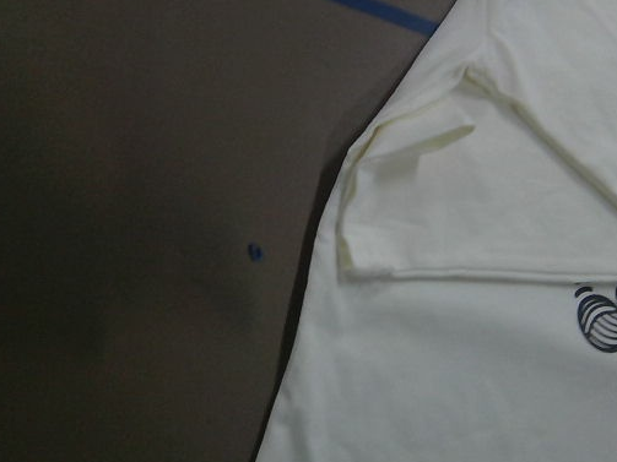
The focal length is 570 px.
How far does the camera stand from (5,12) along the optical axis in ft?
0.828

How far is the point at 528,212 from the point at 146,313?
197 mm

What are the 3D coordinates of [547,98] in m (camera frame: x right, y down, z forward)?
(0.133, -0.074, 0.312)

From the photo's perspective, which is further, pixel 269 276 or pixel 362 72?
pixel 362 72

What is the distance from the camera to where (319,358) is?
260mm

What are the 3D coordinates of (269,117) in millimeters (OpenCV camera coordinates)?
(-19, -55, 274)

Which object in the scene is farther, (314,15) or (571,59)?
(571,59)

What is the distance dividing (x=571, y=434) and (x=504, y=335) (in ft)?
0.194

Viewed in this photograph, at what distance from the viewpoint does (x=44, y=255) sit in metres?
0.241

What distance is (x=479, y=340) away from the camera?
27.9 cm

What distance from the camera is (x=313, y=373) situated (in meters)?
0.258

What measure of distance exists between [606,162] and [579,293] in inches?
3.02

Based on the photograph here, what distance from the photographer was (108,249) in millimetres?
247

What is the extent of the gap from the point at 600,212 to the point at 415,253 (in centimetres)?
11.3

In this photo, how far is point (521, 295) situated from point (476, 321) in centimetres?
3.0

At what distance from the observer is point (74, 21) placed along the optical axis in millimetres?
259

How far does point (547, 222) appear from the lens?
300 mm

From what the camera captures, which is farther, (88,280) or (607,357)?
(607,357)

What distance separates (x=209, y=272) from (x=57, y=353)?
0.226 feet

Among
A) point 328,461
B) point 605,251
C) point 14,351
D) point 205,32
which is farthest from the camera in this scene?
point 605,251

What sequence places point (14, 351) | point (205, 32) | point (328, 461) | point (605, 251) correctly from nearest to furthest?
point (14, 351)
point (328, 461)
point (205, 32)
point (605, 251)

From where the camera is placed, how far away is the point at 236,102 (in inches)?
10.68

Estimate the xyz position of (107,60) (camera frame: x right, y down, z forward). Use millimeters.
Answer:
(-91, -77, 260)
